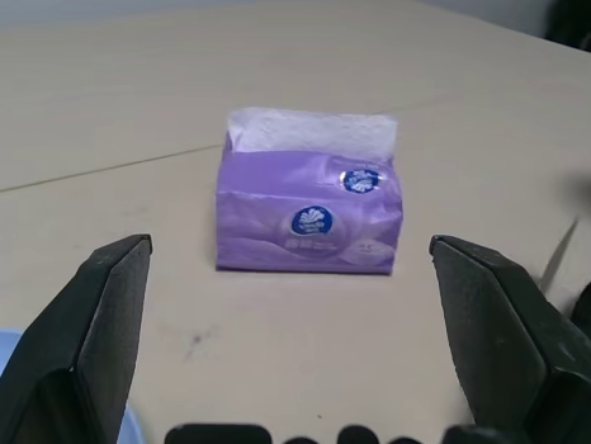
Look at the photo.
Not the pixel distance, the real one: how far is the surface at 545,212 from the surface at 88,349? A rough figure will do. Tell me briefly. Close to 405mm.
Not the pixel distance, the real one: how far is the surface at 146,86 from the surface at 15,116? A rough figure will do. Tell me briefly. Close to 160mm.
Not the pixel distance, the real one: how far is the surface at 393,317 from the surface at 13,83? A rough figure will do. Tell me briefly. Close to 586mm.
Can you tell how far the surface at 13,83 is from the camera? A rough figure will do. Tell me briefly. That's 625mm.
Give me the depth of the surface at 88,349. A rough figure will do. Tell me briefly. Approximately 82mm.
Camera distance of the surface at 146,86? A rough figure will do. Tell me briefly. Somewhere near 621mm.
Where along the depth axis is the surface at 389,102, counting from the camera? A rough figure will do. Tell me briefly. Close to 600mm.
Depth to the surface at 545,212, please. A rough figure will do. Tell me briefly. That's 411mm.
